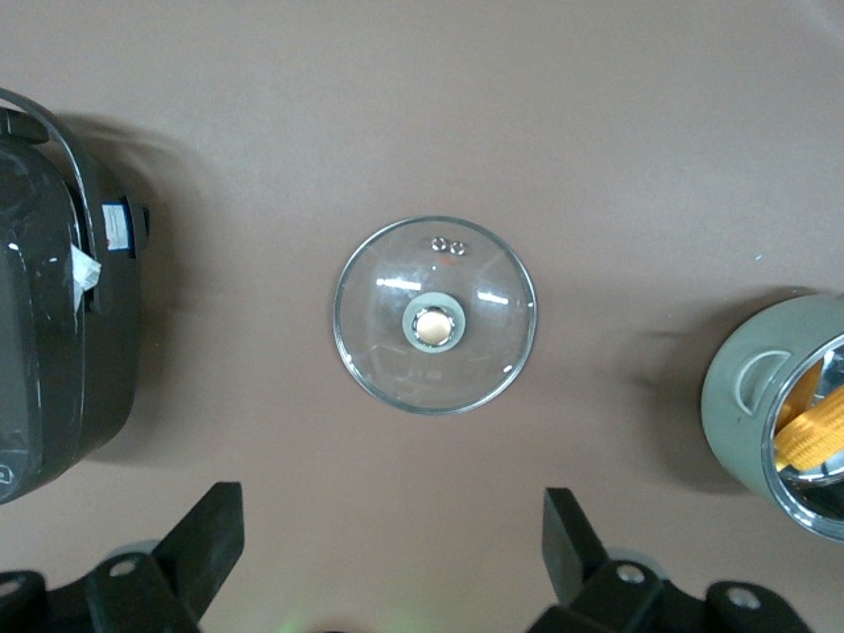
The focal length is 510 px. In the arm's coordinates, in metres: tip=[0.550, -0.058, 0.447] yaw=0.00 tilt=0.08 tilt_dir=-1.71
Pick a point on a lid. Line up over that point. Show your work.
Lid: pixel (435, 302)
Where the gripper would land: (420, 320)
Error right in the image ≈ 0.017 m
Error up in the image ≈ 0.017 m
Image right, in the arm's axes = (cos(yaw), sin(yaw)) = (cos(0.00), sin(0.00)) = (1.000, 0.000)
Image up, in the arm's axes = (-sin(yaw), cos(yaw)) = (0.000, 1.000)
Move = error right · image right + error up · image up = 0.017 · (1.000, 0.000) + 0.017 · (0.000, 1.000) = (0.017, 0.017) m
New position = tip + move = (0.550, -0.058) + (0.017, 0.017) = (0.567, -0.041) m
Length of the move = √(0.017² + 0.017²) = 0.024 m
Already lined up (within 0.02 m)? 0.024 ≥ 0.02, so no
